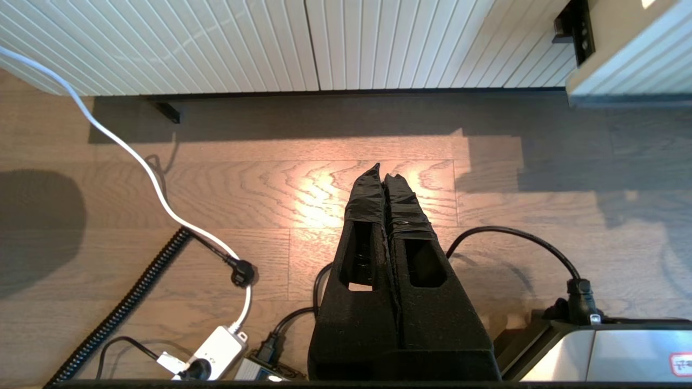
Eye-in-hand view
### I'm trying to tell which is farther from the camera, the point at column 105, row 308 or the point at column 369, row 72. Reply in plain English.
The point at column 105, row 308 is deeper.

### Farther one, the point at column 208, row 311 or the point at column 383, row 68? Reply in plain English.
The point at column 208, row 311 is further.

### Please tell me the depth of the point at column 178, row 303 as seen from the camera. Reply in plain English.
That's 24.8in.

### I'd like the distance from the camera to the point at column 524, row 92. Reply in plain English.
It's about 27.7in away.

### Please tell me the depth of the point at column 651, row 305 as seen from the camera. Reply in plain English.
Estimated at 24.3in.

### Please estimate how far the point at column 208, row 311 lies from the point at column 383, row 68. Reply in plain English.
I get 20.0in.

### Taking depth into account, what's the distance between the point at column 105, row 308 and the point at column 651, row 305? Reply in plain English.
Estimated: 38.7in.

